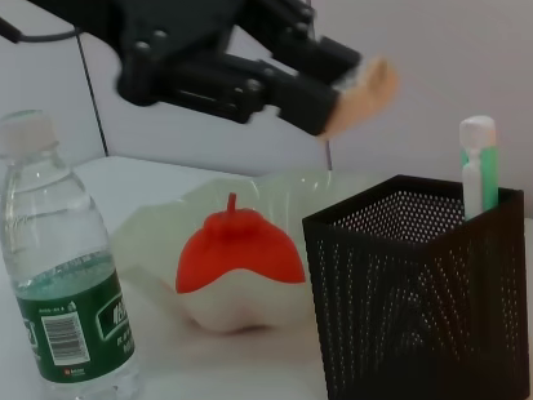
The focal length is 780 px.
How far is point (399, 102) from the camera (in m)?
0.674
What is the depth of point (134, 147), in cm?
102.1
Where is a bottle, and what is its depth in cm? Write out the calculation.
Pixel: (52, 229)
Endpoints: (9, 276), (110, 252)
Span in pixels = √((110 - 9)² + (276 - 252)²) = 104 px
Actual span ≈ 5.7 cm
Depth = focal length × actual span / span in pixels = 780 × 5.7 / 104 = 42.8 cm
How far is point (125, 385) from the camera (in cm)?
45.7
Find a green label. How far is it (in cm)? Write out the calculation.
Pixel: (80, 341)
Endpoints: (33, 345), (126, 319)
Span in pixels = √((126 - 33)² + (345 - 319)²) = 97 px
Actual span ≈ 5.5 cm
Depth = focal length × actual span / span in pixels = 780 × 5.5 / 97 = 44.2 cm
